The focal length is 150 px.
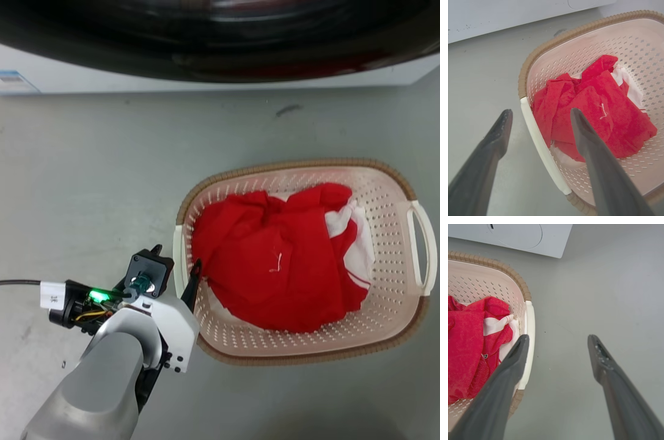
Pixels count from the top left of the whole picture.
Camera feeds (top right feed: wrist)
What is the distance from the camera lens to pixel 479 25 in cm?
30.6

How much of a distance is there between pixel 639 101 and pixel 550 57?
0.24m

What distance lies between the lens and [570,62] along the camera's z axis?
30.7 centimetres

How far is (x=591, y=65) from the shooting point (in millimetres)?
344

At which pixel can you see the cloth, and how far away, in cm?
(594, 102), 29.1 cm

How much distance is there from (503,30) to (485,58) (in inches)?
3.69

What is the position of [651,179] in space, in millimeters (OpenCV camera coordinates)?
(147, 111, 235)

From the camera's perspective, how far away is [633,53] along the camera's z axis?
1.081 ft

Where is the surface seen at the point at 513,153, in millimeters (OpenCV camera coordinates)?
(-92, 99, 314)

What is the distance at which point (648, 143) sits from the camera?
0.31 meters

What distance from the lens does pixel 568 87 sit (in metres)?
0.31

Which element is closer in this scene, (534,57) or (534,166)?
(534,57)

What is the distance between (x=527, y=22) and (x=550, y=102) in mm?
216

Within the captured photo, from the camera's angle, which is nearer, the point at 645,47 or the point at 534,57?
the point at 534,57

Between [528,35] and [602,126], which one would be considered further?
[528,35]

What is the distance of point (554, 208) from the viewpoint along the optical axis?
306 millimetres

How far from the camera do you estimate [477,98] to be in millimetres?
339

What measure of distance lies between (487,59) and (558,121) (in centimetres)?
24.4
